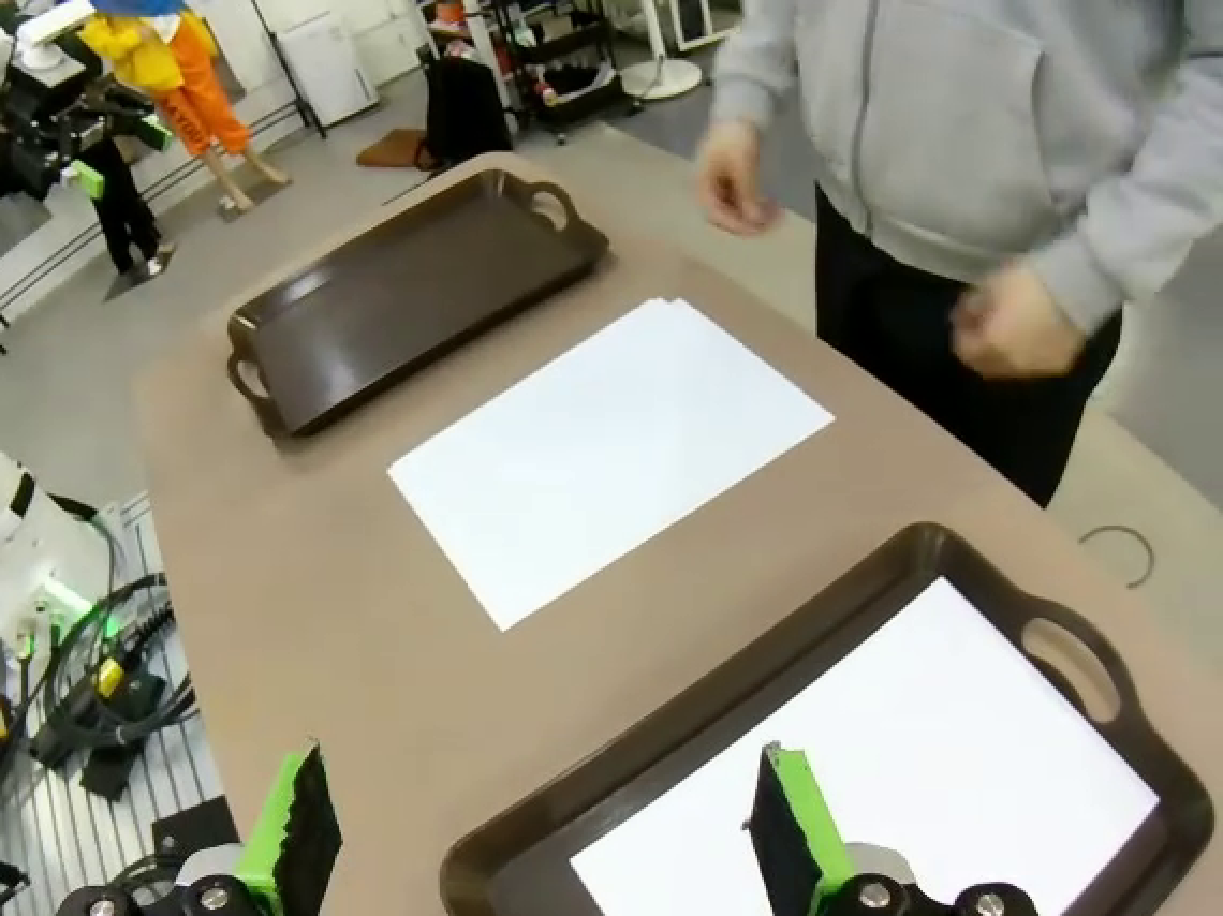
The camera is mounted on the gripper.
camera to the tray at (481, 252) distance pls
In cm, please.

82.6 centimeters

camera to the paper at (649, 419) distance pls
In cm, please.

61.8 centimeters

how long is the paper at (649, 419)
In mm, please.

307 millimeters

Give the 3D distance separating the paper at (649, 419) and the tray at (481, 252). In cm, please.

34.3 centimeters

